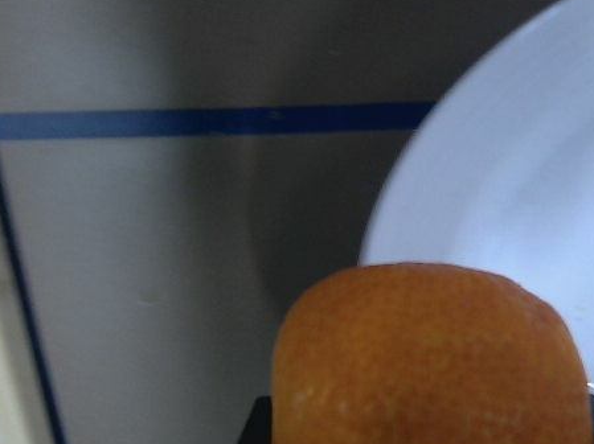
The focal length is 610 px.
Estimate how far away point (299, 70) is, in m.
0.203
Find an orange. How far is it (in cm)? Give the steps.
Location: (430, 386)
Edge pixels: (273, 391), (586, 391)
Size in the image = 586 − 273 = 313 px
Physical size ≈ 7.4 cm
Depth = focal length × physical size ÷ size in the image = 610 × 7.4 ÷ 313 = 14.4 cm
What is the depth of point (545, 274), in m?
0.235
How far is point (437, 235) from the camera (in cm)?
20.2
